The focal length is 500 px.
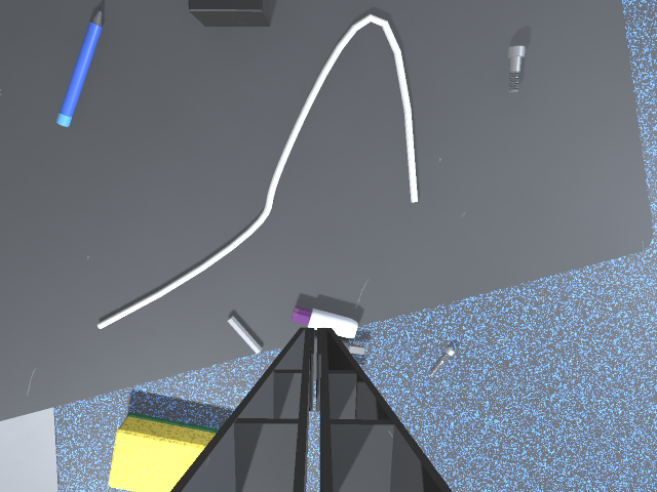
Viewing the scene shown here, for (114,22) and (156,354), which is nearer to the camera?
(114,22)

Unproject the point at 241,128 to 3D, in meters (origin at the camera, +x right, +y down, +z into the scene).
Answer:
(-0.070, -0.094, 0.399)

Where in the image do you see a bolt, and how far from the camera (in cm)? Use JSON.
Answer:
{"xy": [441, 361], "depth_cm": 44.0}

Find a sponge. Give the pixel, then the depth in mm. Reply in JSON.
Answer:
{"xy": [155, 452], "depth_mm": 428}

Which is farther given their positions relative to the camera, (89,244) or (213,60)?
(89,244)

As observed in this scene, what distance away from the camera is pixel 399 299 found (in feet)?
1.42

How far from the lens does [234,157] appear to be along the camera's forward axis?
40.4 centimetres

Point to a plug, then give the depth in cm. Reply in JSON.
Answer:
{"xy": [325, 320], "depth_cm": 42.0}

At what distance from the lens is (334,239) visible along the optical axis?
42.0 centimetres

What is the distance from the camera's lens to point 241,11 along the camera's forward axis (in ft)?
1.10

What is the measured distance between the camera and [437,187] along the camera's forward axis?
41.2 cm

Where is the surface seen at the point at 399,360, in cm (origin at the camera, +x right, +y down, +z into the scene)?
(6.4, 10.3, 44.6)

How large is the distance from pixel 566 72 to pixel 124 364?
44.5 centimetres

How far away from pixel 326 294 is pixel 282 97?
168 mm

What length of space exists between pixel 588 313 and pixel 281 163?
0.978 ft

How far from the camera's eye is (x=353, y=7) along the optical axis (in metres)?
0.38

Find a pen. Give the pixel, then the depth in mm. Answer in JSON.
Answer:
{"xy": [80, 70], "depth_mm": 379}

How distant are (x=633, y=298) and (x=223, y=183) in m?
0.37

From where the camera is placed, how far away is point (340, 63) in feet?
1.28

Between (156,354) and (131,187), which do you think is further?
(156,354)

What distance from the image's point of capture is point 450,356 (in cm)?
44.5
